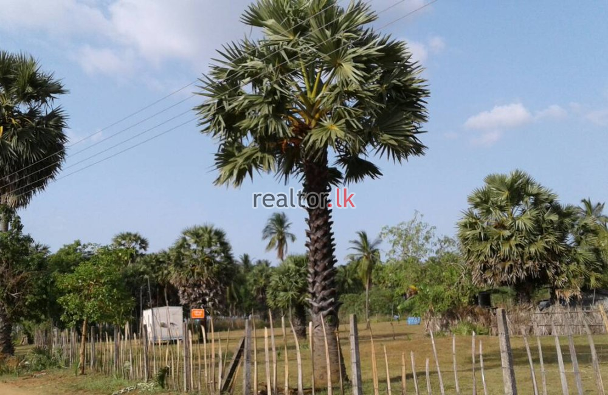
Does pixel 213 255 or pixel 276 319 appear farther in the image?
pixel 276 319

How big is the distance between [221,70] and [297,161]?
2.72 meters

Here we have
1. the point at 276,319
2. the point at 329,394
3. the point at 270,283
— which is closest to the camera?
the point at 329,394

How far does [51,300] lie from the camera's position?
850 inches

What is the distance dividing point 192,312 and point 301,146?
21.0m

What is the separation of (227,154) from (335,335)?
4.95 m

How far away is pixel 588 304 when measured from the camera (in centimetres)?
2992

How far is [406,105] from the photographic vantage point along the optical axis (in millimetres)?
13719

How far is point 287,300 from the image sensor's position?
34375 mm

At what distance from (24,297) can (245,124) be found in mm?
12281

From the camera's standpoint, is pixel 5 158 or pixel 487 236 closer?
pixel 5 158

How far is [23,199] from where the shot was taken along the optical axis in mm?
23422

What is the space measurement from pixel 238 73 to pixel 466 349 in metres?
14.0

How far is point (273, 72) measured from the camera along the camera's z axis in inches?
515

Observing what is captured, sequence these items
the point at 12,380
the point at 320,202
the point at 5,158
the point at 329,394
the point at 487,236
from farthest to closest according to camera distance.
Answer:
the point at 487,236 > the point at 5,158 > the point at 12,380 > the point at 320,202 > the point at 329,394

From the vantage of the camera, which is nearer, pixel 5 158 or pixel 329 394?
pixel 329 394

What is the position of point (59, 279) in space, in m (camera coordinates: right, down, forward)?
(-7.59, 2.54, 18.83)

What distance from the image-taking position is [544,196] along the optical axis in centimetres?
2775

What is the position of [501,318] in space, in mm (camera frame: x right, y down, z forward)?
(2497, 1530, 7641)

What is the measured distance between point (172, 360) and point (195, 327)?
25124 mm

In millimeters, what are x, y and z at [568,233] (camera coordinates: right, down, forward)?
(12432, 1702, 28500)

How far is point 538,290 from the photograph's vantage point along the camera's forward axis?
31172mm

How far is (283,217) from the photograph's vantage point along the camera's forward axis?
6862cm
